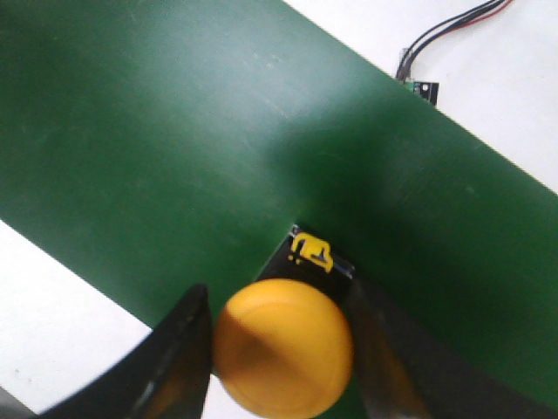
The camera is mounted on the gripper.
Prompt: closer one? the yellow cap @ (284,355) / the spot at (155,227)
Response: yellow cap @ (284,355)

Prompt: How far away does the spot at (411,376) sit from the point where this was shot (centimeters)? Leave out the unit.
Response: 7.2

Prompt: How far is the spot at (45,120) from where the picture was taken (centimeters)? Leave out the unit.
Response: 18.8

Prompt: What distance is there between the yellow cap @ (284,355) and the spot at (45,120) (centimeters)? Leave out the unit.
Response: 15.2

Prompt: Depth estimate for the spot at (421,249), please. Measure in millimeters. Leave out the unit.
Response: 175

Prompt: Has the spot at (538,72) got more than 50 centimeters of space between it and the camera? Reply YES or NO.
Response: NO

